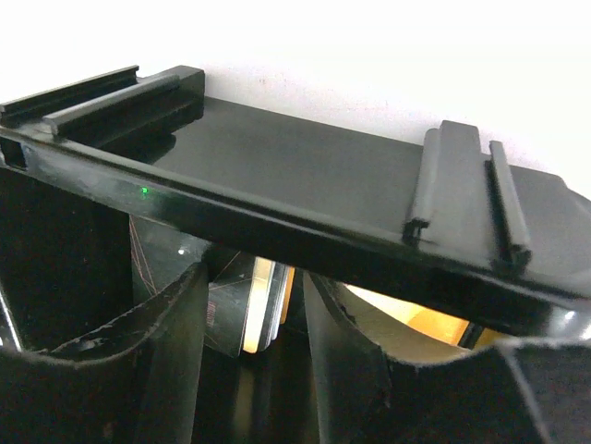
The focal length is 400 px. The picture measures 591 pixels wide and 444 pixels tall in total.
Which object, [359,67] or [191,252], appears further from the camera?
[191,252]

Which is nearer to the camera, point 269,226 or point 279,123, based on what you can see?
point 269,226

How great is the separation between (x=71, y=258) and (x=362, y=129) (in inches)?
4.17

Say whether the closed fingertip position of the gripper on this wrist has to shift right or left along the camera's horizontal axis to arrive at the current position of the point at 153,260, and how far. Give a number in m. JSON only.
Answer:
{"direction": "left", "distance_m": 0.040}

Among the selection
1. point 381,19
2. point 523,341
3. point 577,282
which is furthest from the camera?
point 381,19

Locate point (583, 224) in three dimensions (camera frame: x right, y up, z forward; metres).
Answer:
(0.063, -0.001, 0.093)

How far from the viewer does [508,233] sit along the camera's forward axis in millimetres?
76

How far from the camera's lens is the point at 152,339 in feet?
0.243

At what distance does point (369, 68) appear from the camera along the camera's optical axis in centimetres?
12.4

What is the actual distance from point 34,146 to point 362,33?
0.307 ft

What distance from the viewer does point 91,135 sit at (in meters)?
0.086

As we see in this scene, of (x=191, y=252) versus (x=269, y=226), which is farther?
(x=191, y=252)

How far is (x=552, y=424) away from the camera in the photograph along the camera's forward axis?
0.104 feet

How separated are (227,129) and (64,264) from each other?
71mm

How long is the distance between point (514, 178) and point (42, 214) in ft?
0.446

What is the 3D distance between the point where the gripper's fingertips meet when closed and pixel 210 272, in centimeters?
1.7

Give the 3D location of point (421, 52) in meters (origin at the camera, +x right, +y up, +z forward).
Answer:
(0.036, 0.048, 0.117)

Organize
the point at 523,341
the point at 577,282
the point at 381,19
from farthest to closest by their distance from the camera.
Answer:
the point at 381,19 → the point at 577,282 → the point at 523,341

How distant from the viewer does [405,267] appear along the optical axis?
0.219ft

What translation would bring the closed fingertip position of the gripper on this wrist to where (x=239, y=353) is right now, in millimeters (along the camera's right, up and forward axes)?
(-8, -37, 15)

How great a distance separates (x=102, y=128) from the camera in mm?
90

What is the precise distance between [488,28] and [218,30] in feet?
0.266

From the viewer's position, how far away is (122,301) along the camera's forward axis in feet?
0.509

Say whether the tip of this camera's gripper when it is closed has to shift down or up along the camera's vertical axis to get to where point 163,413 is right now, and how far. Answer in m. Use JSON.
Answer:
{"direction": "down", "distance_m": 0.019}

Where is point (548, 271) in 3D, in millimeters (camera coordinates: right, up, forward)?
(43, -8, 72)

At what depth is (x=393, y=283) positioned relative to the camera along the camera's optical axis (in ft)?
0.227
